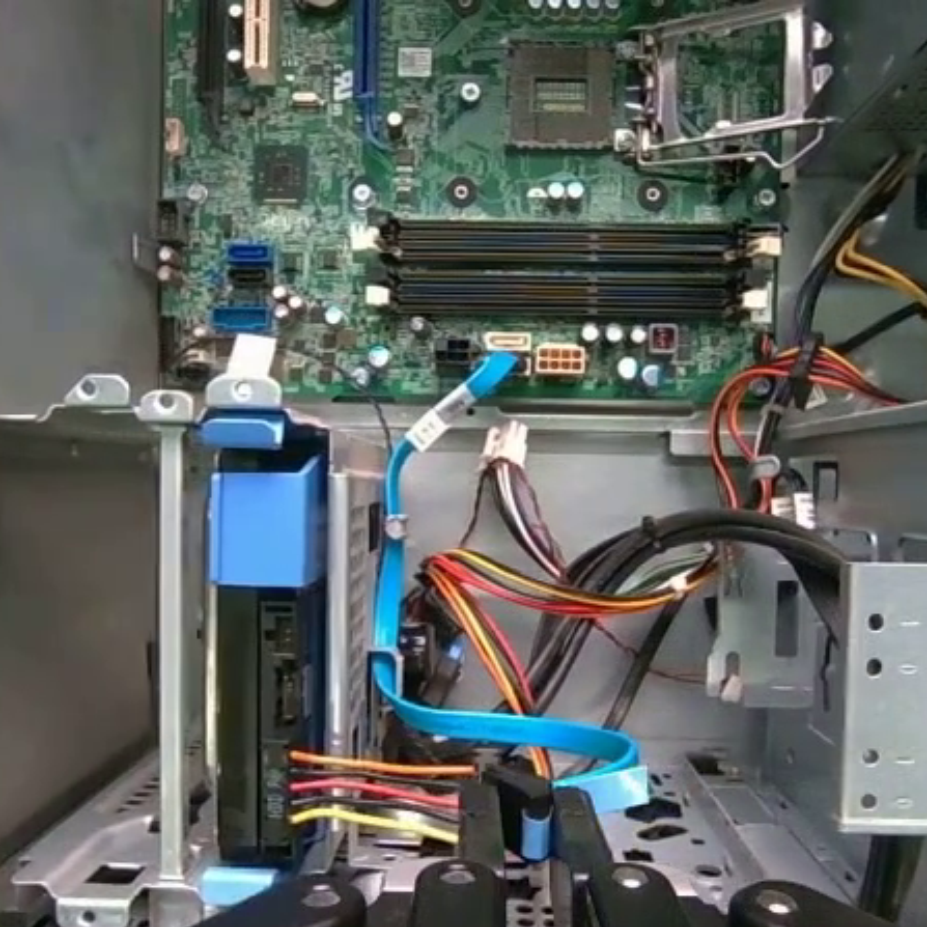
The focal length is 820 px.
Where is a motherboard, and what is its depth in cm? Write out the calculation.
Position in the image: (409, 191)
Opposite edges: (162, 198), (780, 202)
Apparent size = sqrt((780 - 162)^2 + (202 - 198)^2) = 618 px
Actual size ≈ 24.3 cm
Depth = focal length * actual size / apparent size = 820 * 24.3 / 618 = 32.2 cm
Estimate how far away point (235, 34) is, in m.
0.322
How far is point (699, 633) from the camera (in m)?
0.344
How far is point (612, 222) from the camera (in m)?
0.324
